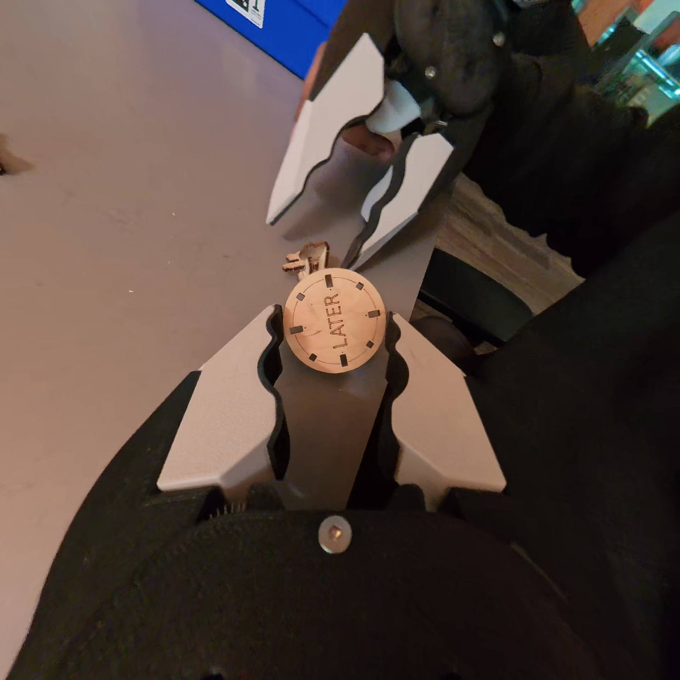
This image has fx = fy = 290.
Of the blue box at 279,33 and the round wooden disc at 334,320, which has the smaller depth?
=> The round wooden disc
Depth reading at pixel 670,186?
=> 22.3 cm
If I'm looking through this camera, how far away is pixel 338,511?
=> 5.4 cm
